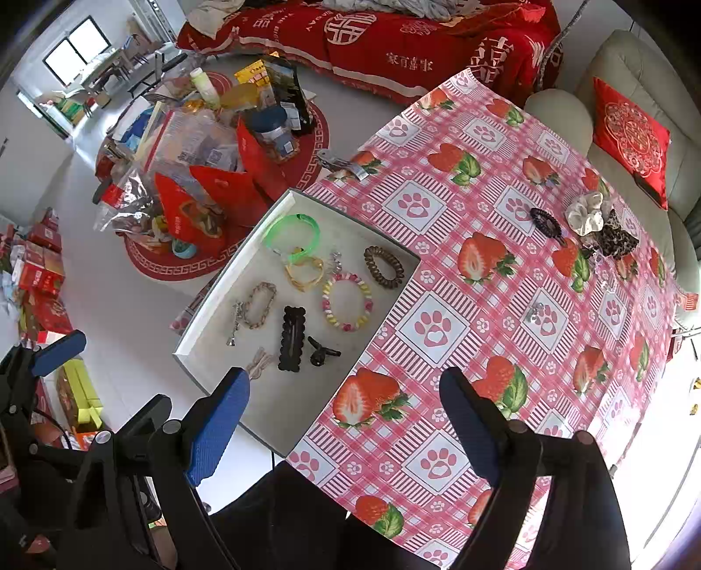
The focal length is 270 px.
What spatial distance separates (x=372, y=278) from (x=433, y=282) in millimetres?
81

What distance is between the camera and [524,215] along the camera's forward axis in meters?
0.343

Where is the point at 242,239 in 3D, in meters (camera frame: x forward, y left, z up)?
(0.615, 0.247, 0.147)

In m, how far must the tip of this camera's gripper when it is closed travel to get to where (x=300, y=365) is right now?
0.210

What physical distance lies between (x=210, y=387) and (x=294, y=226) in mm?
254

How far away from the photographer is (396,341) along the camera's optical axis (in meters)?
0.326

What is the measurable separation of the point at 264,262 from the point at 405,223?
0.205m

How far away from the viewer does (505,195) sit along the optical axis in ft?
1.167

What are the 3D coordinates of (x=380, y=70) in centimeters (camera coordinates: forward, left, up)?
(90.1, -17.3, 105.2)

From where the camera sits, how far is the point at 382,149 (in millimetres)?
404

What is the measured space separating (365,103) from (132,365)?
1.714 m

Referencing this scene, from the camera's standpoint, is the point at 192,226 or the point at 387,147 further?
the point at 192,226

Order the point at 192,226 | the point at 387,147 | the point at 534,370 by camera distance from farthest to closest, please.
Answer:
the point at 192,226 → the point at 387,147 → the point at 534,370

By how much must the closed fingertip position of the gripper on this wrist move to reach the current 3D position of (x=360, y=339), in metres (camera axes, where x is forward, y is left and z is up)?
(0.198, -0.020, -0.012)

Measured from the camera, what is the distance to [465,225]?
1.151 ft

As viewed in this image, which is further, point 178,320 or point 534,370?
point 178,320

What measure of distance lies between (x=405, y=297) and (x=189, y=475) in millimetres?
313

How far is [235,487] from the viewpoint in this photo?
0.814 m

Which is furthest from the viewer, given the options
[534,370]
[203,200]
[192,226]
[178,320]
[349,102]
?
[349,102]

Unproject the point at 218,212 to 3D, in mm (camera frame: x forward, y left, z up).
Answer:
(590, 307, 213)

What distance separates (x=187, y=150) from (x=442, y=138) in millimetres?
631

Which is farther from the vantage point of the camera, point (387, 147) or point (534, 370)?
point (387, 147)

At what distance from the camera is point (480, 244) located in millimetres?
342

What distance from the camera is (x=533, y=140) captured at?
1.240 feet

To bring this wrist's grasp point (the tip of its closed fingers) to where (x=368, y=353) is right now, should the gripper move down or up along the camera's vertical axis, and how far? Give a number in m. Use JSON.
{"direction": "down", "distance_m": 0.030}

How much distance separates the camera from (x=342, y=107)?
3.599 ft

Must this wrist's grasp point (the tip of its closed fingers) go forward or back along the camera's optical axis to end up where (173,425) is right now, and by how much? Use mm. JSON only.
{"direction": "back", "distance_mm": 56}
